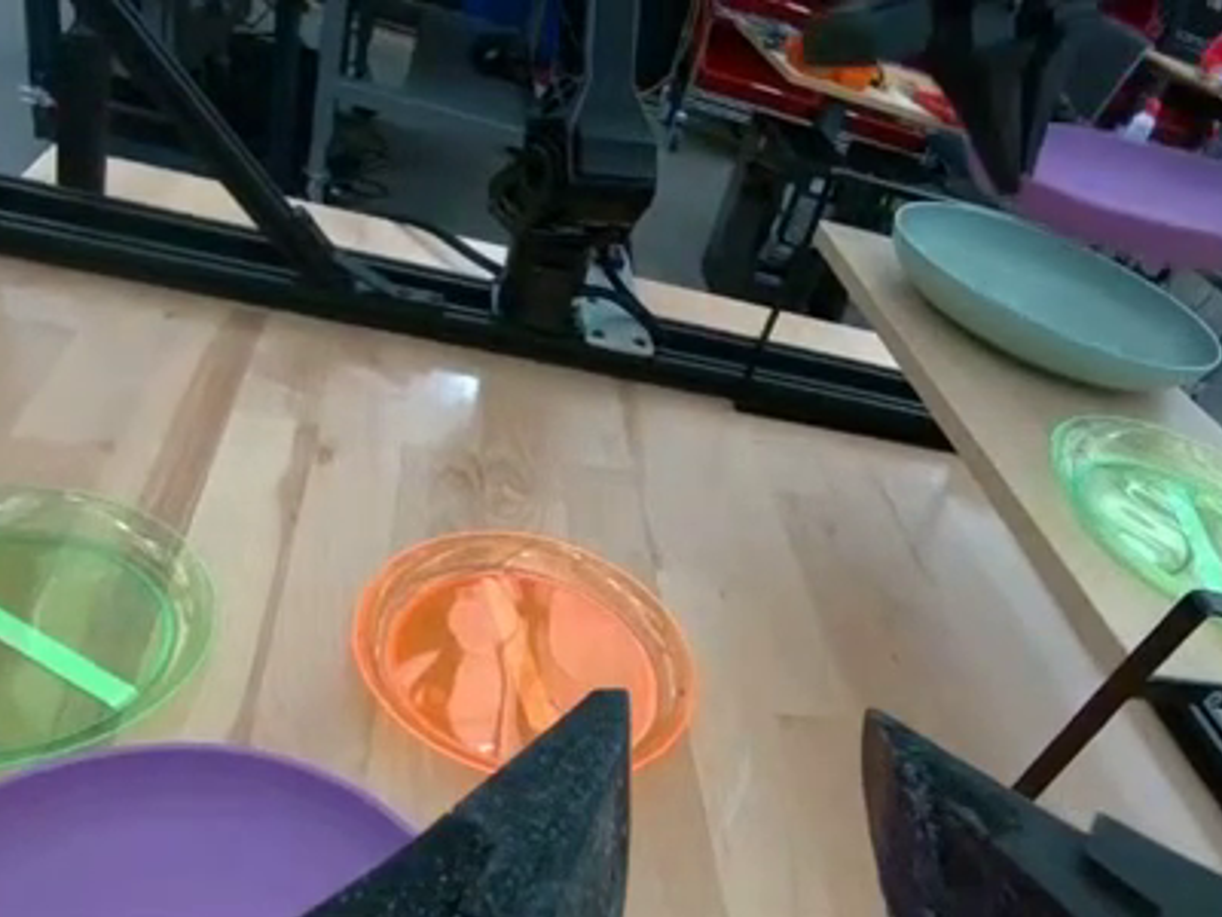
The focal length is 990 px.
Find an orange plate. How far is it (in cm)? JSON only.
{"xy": [505, 625], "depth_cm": 46.3}
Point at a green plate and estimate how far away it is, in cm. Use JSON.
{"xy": [1205, 524], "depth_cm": 41.8}
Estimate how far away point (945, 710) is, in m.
0.511
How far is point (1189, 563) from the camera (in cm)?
38.2
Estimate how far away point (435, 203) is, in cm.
289.2
